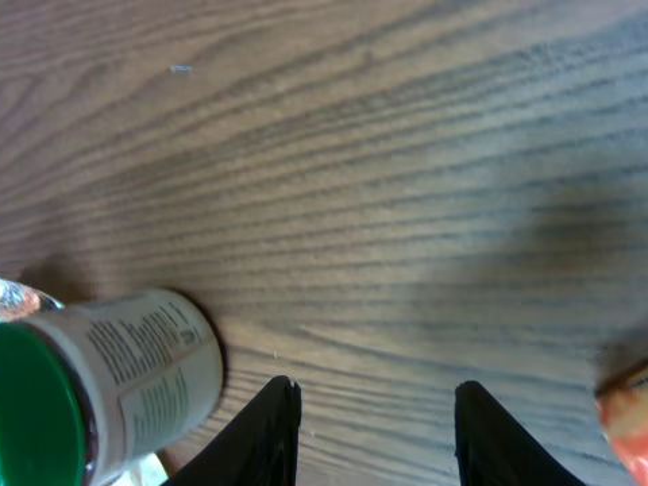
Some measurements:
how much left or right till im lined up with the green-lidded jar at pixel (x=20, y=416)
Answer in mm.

I'd say 103 mm left.

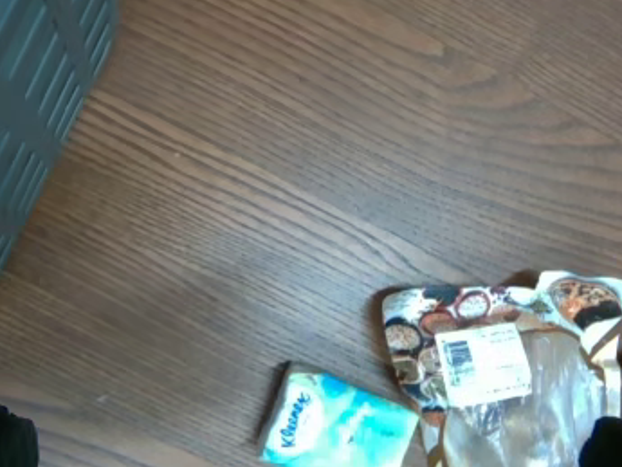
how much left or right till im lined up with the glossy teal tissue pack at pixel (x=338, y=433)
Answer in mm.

I'd say 20 mm right.

